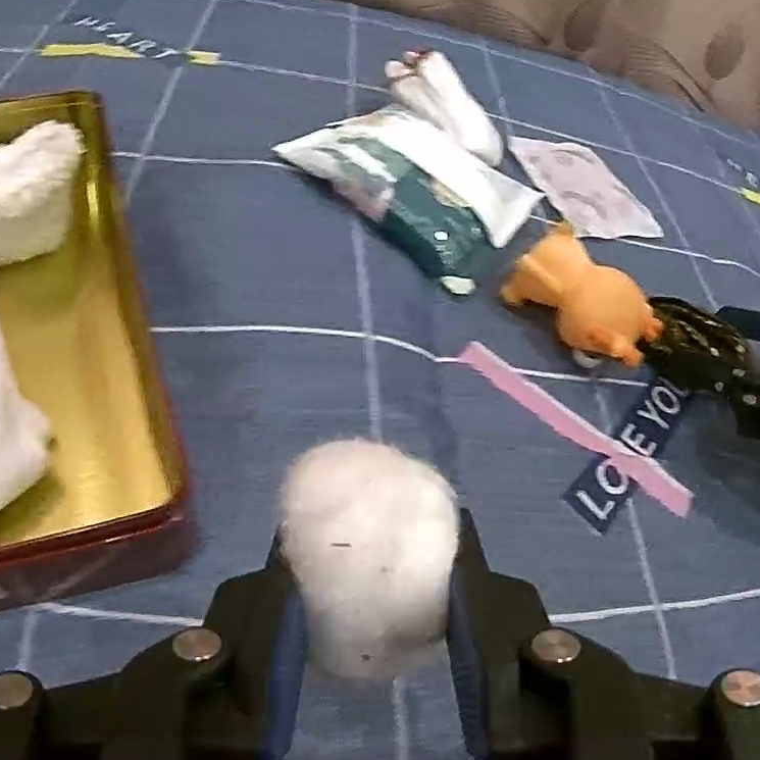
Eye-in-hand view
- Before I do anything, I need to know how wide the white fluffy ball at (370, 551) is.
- ~3.0 cm
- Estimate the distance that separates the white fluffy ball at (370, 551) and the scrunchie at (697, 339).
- ~28.5 cm
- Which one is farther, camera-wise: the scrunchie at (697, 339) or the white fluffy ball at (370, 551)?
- the scrunchie
